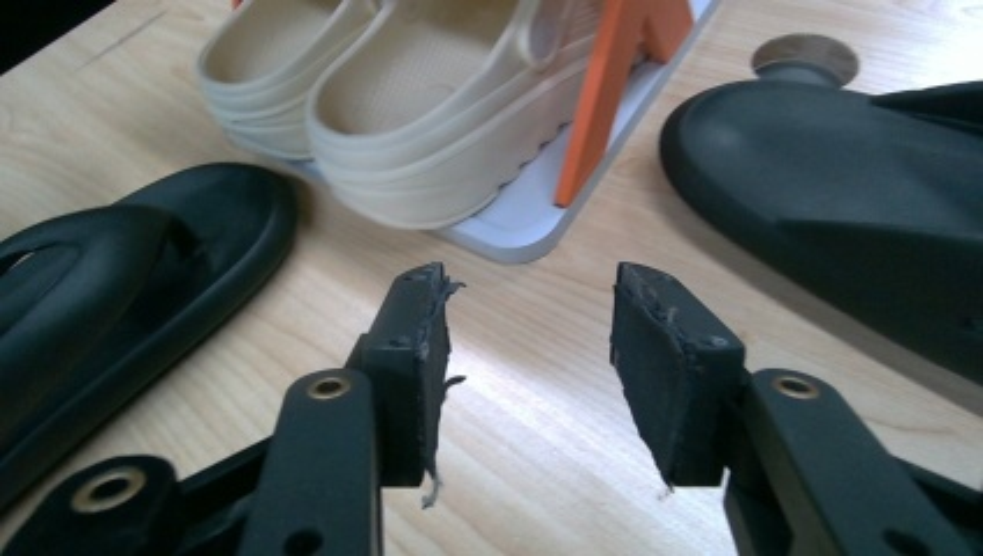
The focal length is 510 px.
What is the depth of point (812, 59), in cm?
27.7
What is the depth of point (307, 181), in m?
0.283
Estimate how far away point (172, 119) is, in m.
0.342
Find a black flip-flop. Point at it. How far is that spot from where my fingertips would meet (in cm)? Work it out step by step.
Where the fingertips would meet: at (530, 307), depth: about 11.2 cm
Black flip-flop: at (128, 274), depth: about 19.7 cm
Ahead = object depth - fingertip depth = 19.7 - 11.2 = 8.5 cm
Right of the fingertips: about -15.1 cm
Down from the fingertips: about -0.8 cm
Distance = sqrt(ahead^2 + right^2 + down^2) = sqrt(8.5^2 + (-15.1)^2 + (-0.8)^2) = 17.3 cm
